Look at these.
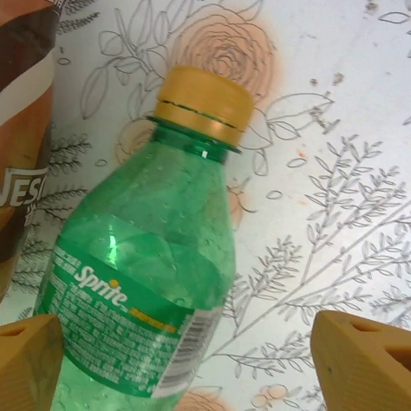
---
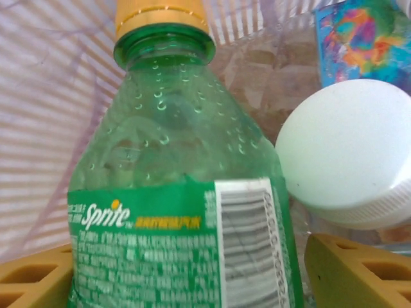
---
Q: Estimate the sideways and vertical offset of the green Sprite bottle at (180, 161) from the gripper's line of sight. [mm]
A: 7 mm left and 43 mm up
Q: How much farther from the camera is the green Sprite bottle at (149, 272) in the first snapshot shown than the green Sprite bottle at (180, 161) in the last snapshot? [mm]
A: 27 mm
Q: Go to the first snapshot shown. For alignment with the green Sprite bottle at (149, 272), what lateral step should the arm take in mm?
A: 10 mm left
